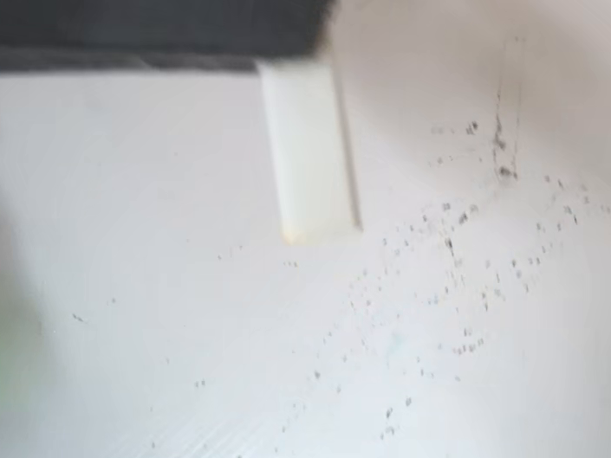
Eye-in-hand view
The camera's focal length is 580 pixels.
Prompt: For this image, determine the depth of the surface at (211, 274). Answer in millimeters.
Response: 321mm

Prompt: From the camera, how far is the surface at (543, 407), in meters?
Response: 0.230m

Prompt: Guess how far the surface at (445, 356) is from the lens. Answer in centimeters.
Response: 25.5cm

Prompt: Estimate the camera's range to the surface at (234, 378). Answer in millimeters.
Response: 292mm

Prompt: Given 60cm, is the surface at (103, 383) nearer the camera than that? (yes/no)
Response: yes

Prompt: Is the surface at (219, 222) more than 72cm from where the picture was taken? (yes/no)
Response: no

